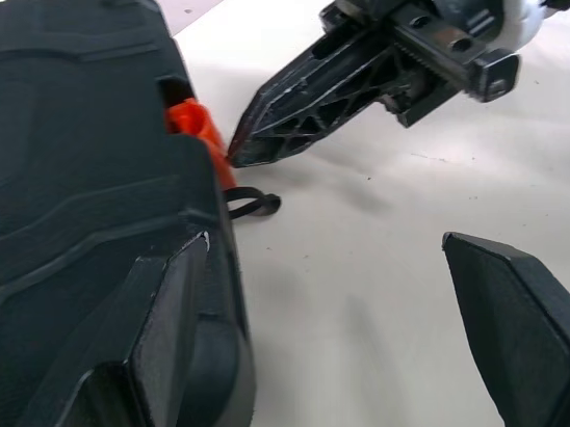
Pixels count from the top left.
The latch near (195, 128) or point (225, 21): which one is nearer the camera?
latch near (195, 128)
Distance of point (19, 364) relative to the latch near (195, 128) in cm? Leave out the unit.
8.9
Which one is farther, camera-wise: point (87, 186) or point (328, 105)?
point (328, 105)
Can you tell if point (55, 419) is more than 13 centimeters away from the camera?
no
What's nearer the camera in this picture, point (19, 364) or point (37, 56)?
point (19, 364)
